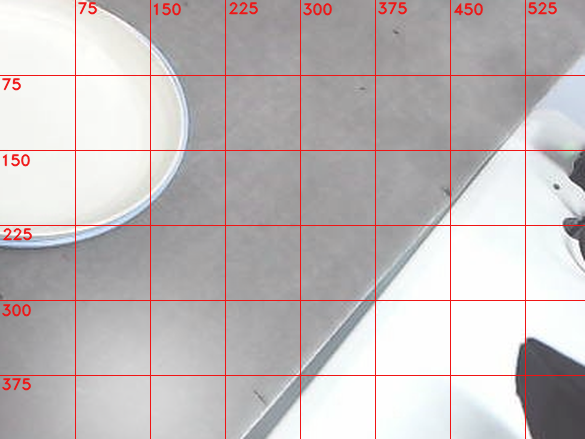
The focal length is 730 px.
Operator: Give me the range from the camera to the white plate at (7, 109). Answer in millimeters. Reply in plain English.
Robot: The white plate at (7, 109) is at a depth of 466 mm.
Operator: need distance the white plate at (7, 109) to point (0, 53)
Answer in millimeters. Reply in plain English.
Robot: The distance of the white plate at (7, 109) from point (0, 53) is about 49 mm.
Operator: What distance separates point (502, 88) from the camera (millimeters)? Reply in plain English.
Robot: The scene depth at point (502, 88) is 633 mm.
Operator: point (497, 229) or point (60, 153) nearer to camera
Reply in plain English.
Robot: Of point (497, 229) and point (60, 153), nearest the camera position is point (60, 153).
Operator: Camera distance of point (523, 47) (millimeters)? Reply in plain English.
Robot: The range from the camera to point (523, 47) is 672 mm.
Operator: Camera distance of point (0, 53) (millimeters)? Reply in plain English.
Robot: Point (0, 53) is at a depth of 487 mm.
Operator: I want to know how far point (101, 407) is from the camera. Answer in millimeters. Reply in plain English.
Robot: Relative to the camera, point (101, 407) sits at a depth of 395 mm.
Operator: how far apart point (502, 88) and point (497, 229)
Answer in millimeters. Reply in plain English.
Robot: The distance separating point (502, 88) and point (497, 229) is roughly 153 mm.
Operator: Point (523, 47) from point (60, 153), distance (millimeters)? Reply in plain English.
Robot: The straight-line distance between point (523, 47) and point (60, 153) is 432 mm.
